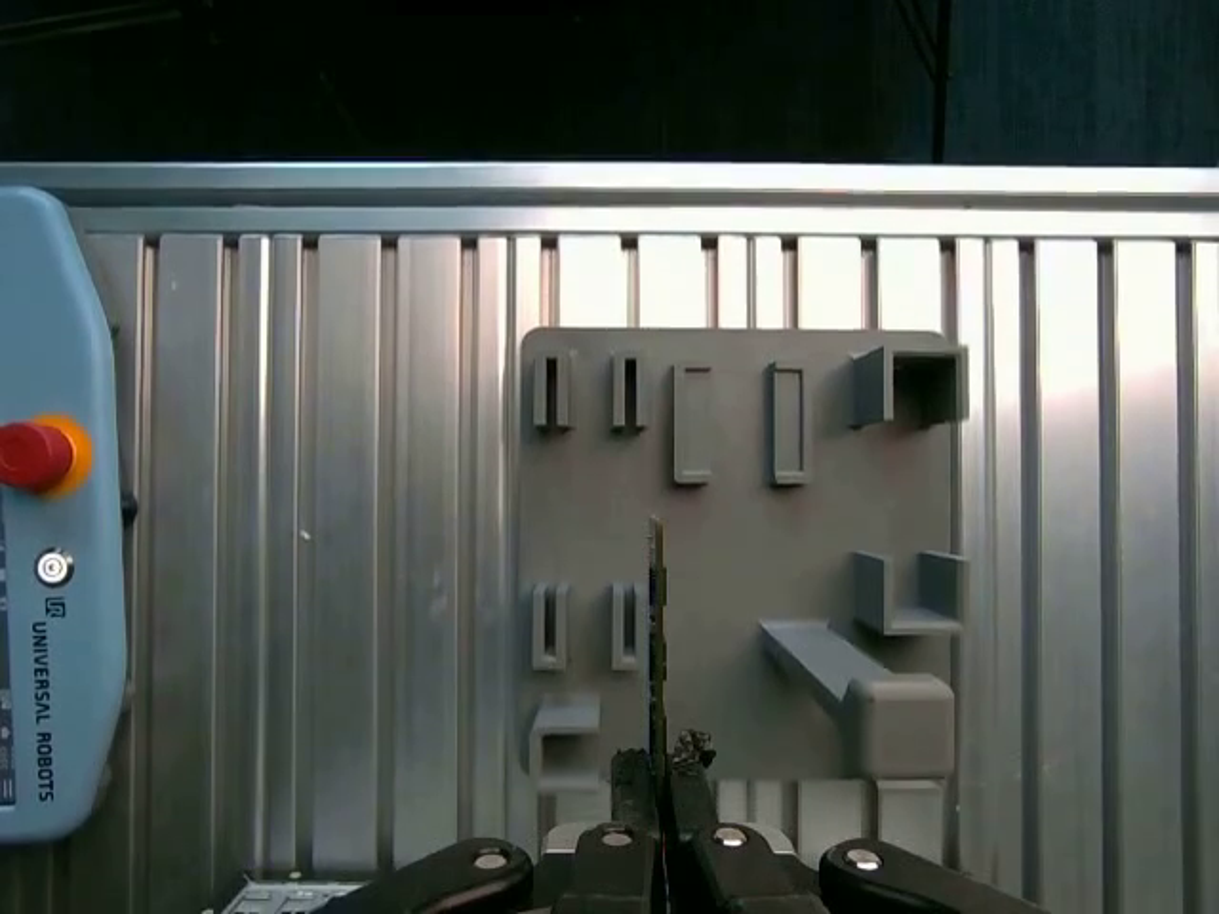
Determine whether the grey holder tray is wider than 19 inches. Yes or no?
No.
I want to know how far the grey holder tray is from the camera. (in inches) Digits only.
13.9
